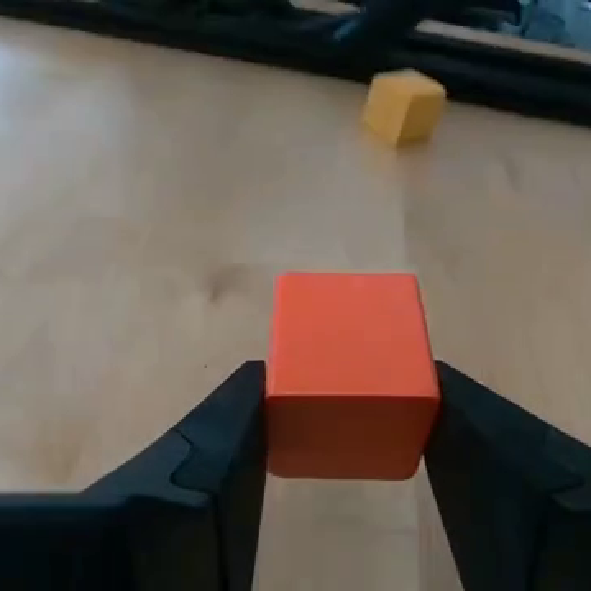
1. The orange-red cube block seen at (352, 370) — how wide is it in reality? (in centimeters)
2.9 cm
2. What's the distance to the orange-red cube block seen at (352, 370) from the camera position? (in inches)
3.5 in
